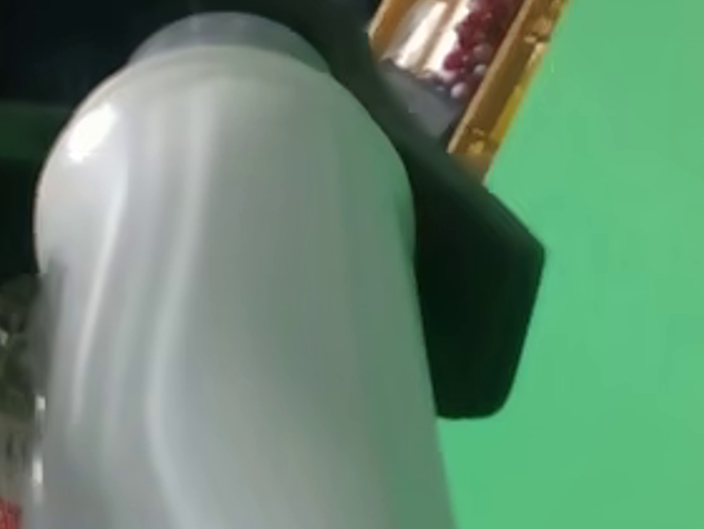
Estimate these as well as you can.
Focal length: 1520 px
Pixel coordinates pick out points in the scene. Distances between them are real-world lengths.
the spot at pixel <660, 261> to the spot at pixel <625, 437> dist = 7.2 cm
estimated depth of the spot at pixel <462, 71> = 128.0 cm
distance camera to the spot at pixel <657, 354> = 56.5 cm
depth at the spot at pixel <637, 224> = 61.6 cm
